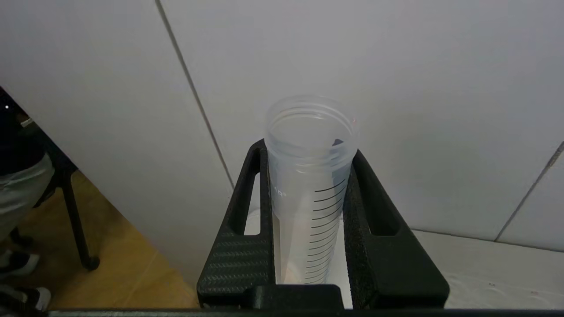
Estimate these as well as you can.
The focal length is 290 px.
Q1. farther from camera: the spot at pixel 155,66 than the spot at pixel 158,113? (Y/N)
A1. N

Q2. Work out how far the spot at pixel 134,282 is from the camera's viewpoint.
A2. 1.262 m

Q3. Along the viewing direction, how far away is the spot at pixel 247,91?
A3. 0.341 m

Q4. In this picture, how far from the camera is the spot at pixel 507,218?
A4. 0.377 m

Q5. I want the one farther from the camera, the spot at pixel 58,129 or the spot at pixel 242,49.
A5. the spot at pixel 58,129

Q6. how far is the spot at pixel 242,49 from the spot at pixel 158,113 in real life
A6. 0.189 m

